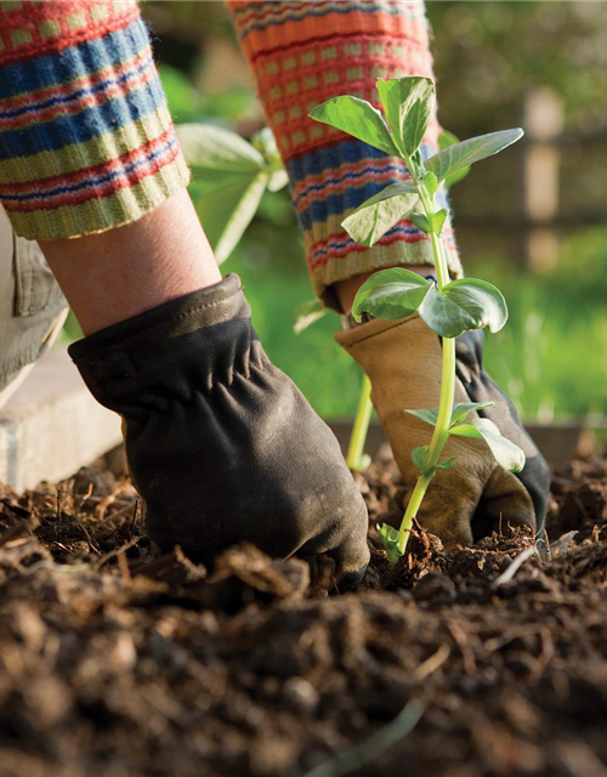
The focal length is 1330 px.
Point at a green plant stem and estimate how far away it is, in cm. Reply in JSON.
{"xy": [446, 386], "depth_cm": 65.7}
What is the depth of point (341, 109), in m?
0.630
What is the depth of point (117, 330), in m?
0.621
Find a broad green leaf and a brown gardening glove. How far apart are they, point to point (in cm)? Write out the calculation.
Broad green leaf: at (470, 152), depth ≈ 64.2 cm
Brown gardening glove: at (222, 435), depth ≈ 62.4 cm
Gap in the image plane ≈ 18.1 cm
Depth gap = 64.2 - 62.4 = 1.8 cm
Distance = √(gap in the image plane² + depth gap²) = √(18.1² + 1.8²) = 18.2 cm
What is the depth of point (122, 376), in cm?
62.8
